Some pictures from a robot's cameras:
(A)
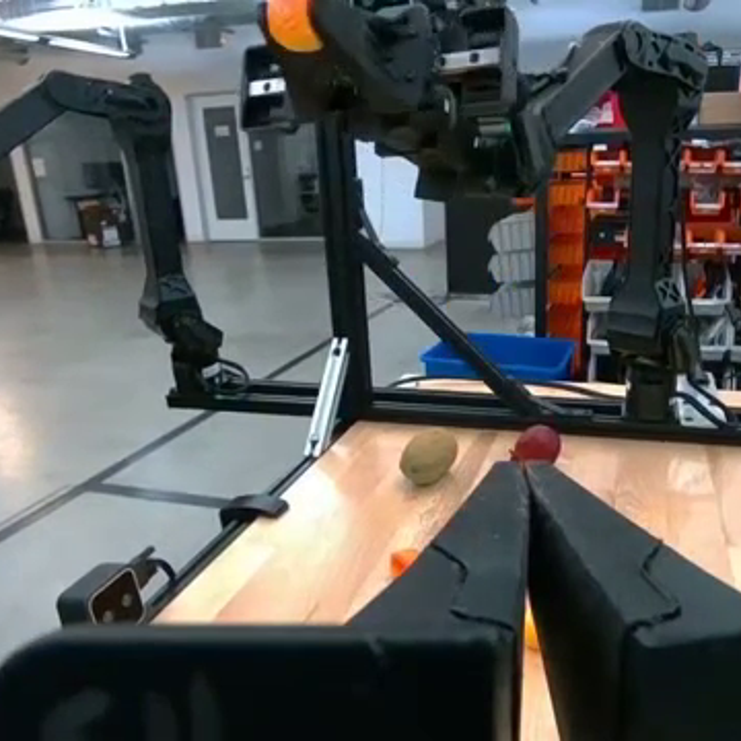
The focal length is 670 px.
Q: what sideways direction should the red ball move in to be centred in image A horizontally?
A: left
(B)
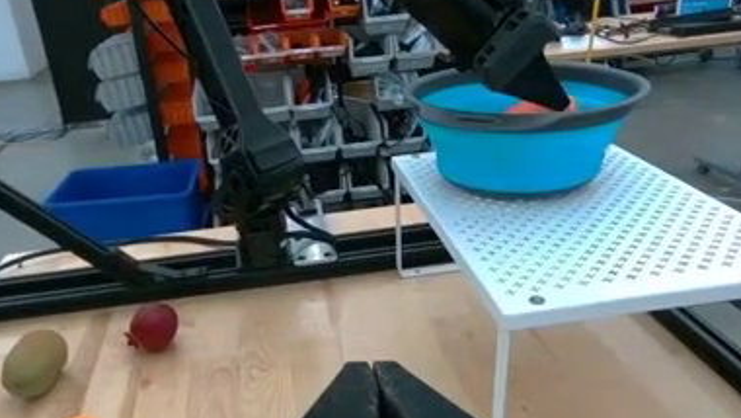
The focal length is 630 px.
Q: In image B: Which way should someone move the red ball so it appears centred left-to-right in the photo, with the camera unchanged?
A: right
